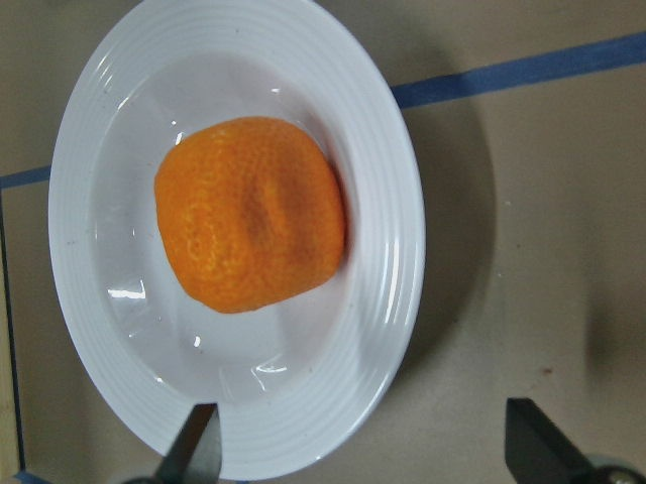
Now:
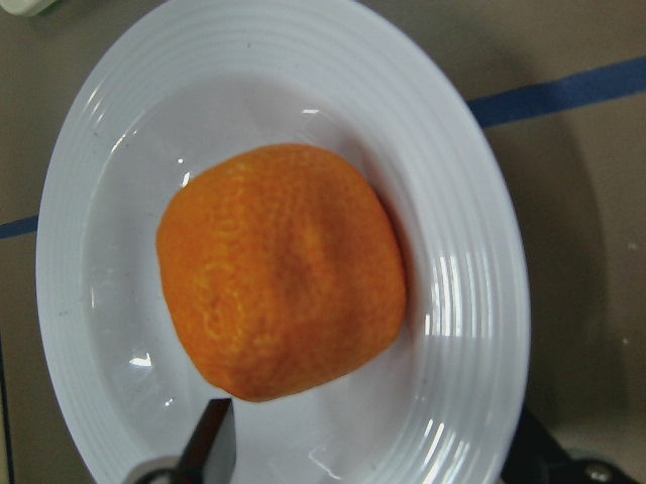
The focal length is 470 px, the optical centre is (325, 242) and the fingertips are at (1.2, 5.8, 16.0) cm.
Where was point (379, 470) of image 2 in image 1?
[314, 372]
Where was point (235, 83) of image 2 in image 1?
[224, 60]
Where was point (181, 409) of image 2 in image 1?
[167, 328]
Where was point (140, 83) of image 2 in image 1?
[145, 52]
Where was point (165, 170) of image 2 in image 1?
[162, 129]
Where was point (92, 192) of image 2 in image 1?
[100, 141]
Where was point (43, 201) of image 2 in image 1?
[57, 145]
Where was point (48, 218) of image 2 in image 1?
[61, 160]
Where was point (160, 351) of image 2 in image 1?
[152, 279]
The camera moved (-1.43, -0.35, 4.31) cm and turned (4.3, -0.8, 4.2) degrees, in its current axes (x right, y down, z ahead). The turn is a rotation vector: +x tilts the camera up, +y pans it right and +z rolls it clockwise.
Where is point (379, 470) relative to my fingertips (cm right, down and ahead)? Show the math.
Same point in image 1: (314, 372)
Lens distortion: small
With the camera's turn undone = (314, 372) rotated by (-4.3, 0.8, -4.2) degrees = (331, 411)
Disparity in y = 411 - 470 = -59 px
Pixels from centre = 411 - 242 = 169 px
Depth = (focal length · move down - pixels from centre · move ahead) / disparity = (470 · (-0.35) - 169 · 4.31) / (-59) = (-164.5 - 728.39) / (-59) = -892.89 / (-59) = 15.1 cm
Right of the camera = (x - centre x) · depth / focal length = (379 - 325) · 15.1 / 470 = 1.7 cm
Down from the camera = (y - centre y) · depth / focal length = (470 - 242) · 15.1 / 470 = 7.3 cm
From the fingertips = (right, down, depth) - fingertips = (1.7, 7.3, 15.1) - (1.2, 5.8, 16.0) = (0.5, 1.5, -0.9) cm
Between the fingers? maybe
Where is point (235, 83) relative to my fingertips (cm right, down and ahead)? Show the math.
Same point in image 1: (224, 60)
Lens distortion: small
With the camera's turn undone = (224, 60) rotated by (-4.3, 0.8, -4.2) degrees = (222, 107)
Disparity in y = 107 - 83 = 24 px
Pixels from centre = 107 - 242 = -135 px
Depth = (focal length · move down - pixels from centre · move ahead) / disparity = (470 · (-0.35) - (-135) · 4.31) / 24 = (-164.5 - (-581.85)) / 24 = 417.35 / 24 = 17.4 cm
Right of the camera = (x - centre x) · depth / focal length = (235 - 325) · 17.4 / 470 = -3.3 cm
Down from the camera = (y - centre y) · depth / focal length = (83 - 242) · 17.4 / 470 = -5.9 cm
From the fingertips = (right, down, depth) - fingertips = (-3.3, -5.9, 17.4) - (1.2, 5.8, 16.0) = (-4.5, -11.7, 1.4) cm
Between the fingers? no
